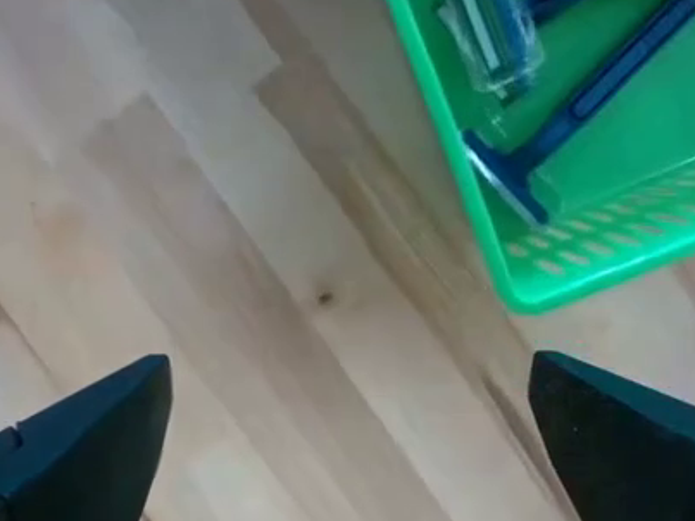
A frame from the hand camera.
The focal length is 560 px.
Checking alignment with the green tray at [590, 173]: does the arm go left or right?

right

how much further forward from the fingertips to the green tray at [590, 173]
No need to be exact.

4 in

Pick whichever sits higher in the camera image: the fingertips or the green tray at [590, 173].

the green tray at [590, 173]

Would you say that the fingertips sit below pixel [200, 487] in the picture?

no

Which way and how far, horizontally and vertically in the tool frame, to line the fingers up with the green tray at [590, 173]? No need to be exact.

right: 3 in, up: 1 in

